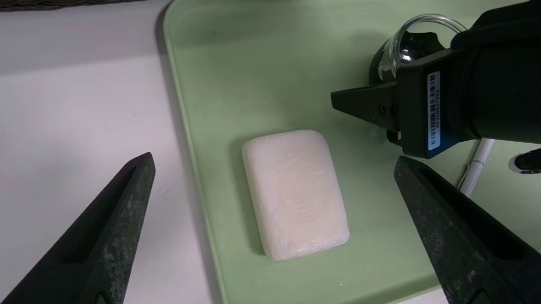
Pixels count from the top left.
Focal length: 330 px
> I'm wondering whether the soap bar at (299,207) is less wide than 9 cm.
yes
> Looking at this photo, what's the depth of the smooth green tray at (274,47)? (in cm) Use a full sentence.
The smooth green tray at (274,47) has a depth from the camera of 27.0 cm.
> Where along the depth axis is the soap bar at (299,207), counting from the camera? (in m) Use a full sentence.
The estimated depth of the soap bar at (299,207) from the camera is 0.219 m.
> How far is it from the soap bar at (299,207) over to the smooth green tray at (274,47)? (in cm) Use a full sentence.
The smooth green tray at (274,47) lies at a distance from the soap bar at (299,207) of about 13.8 cm.
